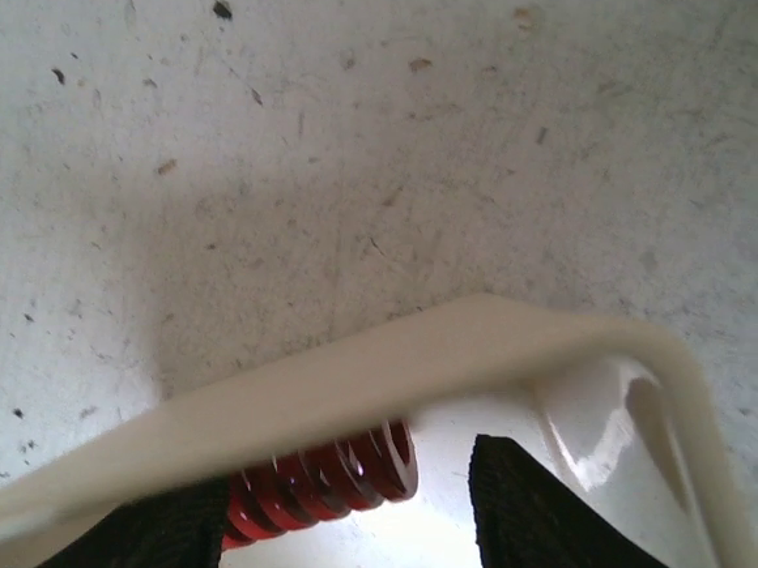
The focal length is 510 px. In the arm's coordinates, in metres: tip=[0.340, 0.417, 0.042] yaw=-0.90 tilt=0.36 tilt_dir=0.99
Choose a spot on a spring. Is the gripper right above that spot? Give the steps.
Spring: pixel (303, 489)
Going straight down, the gripper lands at: (349, 437)
Offset right in the picture ≈ -0.009 m
Offset up in the picture ≈ -0.011 m
Picture right, in the arm's axes = (cos(yaw), sin(yaw)) = (cos(-0.90), sin(-0.90)) = (0.622, -0.783)
Picture up, in the arm's axes = (-sin(yaw), cos(yaw)) = (0.783, 0.622)
Move = offset right * picture right + offset up * picture up = -0.009 * (0.622, -0.783) + (-0.011) * (0.783, 0.622) = (-0.014, 0.000) m
Goal = tip + move = (0.340, 0.417) + (-0.014, 0.000) = (0.326, 0.417) m
Distance to move = sqrt((-0.014)^2 + 0.000^2) = 0.014 m
Lined up (within 0.02 m)? 0.014 < 0.02, so yes
